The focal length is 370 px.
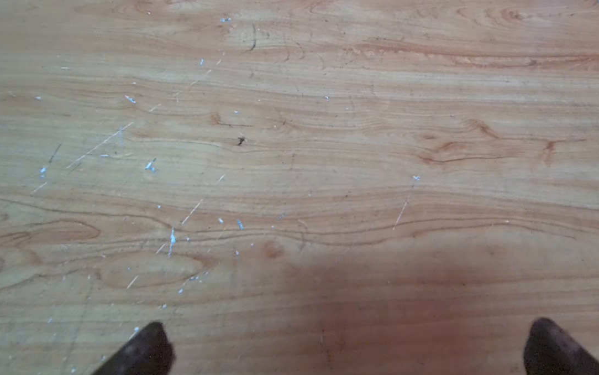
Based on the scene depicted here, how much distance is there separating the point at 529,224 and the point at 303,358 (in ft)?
0.414

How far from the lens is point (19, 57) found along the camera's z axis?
0.823 ft

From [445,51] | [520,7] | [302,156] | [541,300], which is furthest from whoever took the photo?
[520,7]

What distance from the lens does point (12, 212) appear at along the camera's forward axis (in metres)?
0.199

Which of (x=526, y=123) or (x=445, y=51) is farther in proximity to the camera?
(x=445, y=51)

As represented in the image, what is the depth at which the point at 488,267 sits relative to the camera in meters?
0.174

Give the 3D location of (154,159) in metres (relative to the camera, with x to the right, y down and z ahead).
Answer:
(-0.075, -0.016, 0.211)

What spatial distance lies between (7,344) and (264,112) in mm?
143

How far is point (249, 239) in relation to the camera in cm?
18.7

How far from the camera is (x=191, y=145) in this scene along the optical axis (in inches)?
8.46

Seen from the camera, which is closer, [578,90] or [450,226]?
[450,226]

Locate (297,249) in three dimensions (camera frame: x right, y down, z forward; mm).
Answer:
(0, 26, 183)

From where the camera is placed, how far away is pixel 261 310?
0.172m

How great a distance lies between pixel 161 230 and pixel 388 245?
0.108 metres

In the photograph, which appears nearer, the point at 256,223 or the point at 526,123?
the point at 256,223

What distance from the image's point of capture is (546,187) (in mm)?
193

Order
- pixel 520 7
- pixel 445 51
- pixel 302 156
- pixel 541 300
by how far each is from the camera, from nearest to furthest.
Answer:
pixel 541 300
pixel 302 156
pixel 445 51
pixel 520 7

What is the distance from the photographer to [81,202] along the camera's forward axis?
200mm

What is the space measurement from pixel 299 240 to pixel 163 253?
0.061 metres

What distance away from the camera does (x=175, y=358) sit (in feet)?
0.541

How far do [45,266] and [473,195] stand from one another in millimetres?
205

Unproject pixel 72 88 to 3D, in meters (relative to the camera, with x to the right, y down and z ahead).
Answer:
(-0.134, -0.057, 0.237)

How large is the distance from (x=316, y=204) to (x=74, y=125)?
14.2cm
